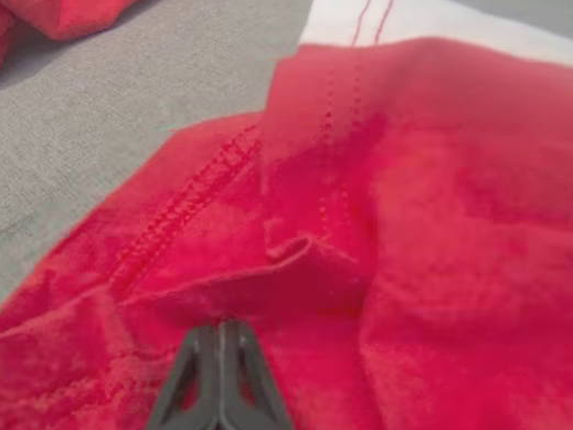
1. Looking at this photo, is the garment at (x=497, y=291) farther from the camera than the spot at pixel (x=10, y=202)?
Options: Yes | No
No
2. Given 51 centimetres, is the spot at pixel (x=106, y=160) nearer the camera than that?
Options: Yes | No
Yes
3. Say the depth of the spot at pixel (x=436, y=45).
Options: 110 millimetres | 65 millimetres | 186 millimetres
110 millimetres
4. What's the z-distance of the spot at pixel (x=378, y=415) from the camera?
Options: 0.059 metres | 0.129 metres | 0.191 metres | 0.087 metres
0.087 metres
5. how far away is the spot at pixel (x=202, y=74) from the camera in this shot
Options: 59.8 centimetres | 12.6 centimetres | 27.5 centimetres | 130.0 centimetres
27.5 centimetres
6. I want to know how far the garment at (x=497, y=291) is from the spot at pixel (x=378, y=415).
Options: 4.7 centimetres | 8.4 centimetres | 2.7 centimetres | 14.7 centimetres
2.7 centimetres
